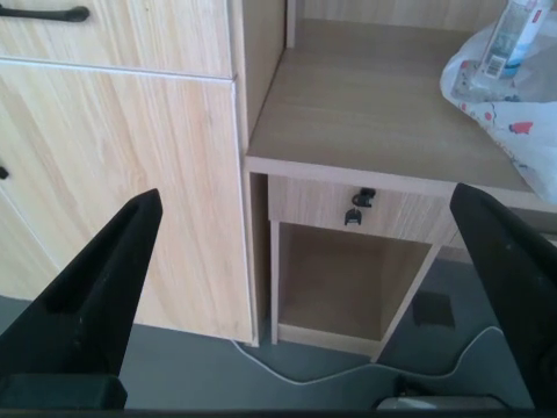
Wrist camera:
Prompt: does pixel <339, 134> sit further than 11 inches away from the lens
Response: Yes

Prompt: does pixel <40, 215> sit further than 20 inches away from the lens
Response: Yes

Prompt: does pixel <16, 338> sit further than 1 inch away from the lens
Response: Yes

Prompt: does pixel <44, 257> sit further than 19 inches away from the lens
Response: Yes

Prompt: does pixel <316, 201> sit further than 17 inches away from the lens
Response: Yes

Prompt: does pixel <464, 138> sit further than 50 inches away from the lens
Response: No

